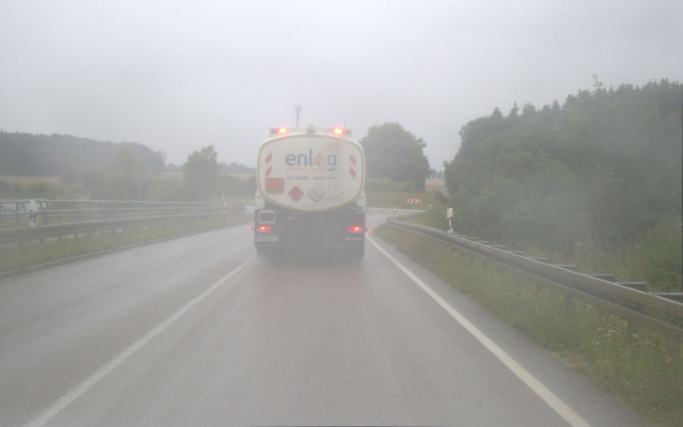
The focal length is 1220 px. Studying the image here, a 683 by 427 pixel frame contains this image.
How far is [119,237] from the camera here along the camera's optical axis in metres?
33.8

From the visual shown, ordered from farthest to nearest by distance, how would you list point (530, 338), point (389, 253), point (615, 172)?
point (615, 172) > point (389, 253) > point (530, 338)

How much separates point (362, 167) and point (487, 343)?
14.0m

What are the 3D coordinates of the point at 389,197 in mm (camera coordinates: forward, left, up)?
(26331, -1086, 253)

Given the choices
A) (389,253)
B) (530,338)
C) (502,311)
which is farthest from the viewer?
(389,253)

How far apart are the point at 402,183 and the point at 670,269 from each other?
22.1 ft

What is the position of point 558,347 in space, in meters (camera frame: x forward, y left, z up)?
(12.60, -2.26, -1.42)

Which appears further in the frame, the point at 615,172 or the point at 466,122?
the point at 615,172

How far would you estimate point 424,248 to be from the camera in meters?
30.5

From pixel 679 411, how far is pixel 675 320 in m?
0.76

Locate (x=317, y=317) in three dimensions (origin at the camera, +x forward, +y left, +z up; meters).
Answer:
(26.29, 0.47, -2.31)

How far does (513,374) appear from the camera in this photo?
10536 mm

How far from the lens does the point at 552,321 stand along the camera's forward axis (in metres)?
14.0

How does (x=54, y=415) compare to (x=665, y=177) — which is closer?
(x=54, y=415)

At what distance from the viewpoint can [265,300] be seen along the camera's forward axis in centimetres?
2626

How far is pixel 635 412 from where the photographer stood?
8892mm

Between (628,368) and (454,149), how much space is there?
15439mm

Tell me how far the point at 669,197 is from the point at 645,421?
25891 millimetres

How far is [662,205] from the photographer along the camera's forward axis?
34173 mm

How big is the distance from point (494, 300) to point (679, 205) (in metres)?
19.4

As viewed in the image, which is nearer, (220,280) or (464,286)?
(464,286)

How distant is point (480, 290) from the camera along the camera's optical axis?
1957 centimetres

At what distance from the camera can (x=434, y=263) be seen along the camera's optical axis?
1049 inches
